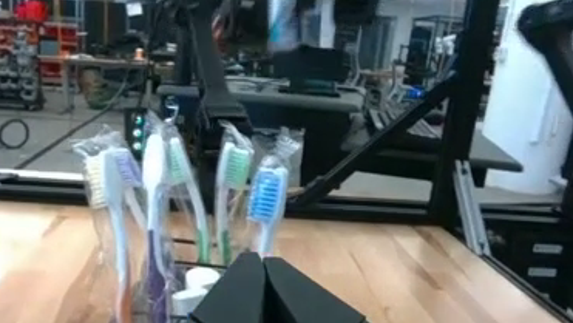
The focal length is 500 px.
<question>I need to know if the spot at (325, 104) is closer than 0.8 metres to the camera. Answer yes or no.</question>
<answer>No.</answer>
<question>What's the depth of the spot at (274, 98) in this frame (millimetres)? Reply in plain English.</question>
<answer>Measured from the camera, the spot at (274, 98) is 1065 millimetres away.</answer>
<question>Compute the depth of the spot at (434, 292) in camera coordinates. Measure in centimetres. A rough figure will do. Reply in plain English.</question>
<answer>Measured from the camera, the spot at (434, 292) is 58 centimetres away.</answer>
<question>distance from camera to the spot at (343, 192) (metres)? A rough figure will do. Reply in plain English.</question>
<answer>The spot at (343, 192) lies at roughly 0.86 metres from the camera.</answer>
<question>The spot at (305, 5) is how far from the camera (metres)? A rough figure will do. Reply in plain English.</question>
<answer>The camera is separated from the spot at (305, 5) by 0.50 metres.</answer>
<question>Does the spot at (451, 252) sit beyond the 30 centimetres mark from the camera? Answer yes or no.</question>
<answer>Yes.</answer>
